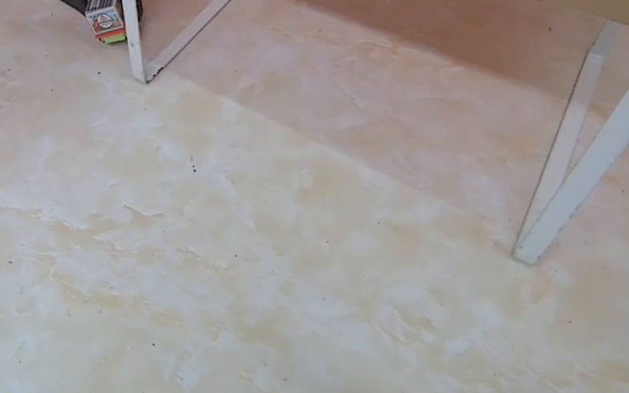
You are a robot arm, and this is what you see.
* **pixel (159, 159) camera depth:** 36.5 cm.
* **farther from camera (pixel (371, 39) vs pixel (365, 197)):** Pixel (371, 39).
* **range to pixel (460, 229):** 36.6 cm.
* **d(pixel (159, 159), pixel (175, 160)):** 1.1 cm.
